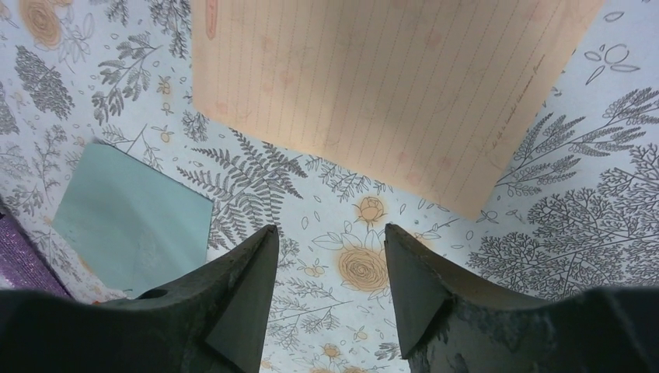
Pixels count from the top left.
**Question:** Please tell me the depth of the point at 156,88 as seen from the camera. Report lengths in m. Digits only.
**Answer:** 0.247

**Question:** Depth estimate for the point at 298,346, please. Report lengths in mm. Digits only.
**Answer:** 342

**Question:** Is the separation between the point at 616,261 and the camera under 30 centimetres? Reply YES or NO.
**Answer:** YES

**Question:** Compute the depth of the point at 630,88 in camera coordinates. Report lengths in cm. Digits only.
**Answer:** 15.0

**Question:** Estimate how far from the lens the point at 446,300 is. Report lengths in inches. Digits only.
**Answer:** 2.7

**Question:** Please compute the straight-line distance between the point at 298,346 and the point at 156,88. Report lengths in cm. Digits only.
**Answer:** 27.1

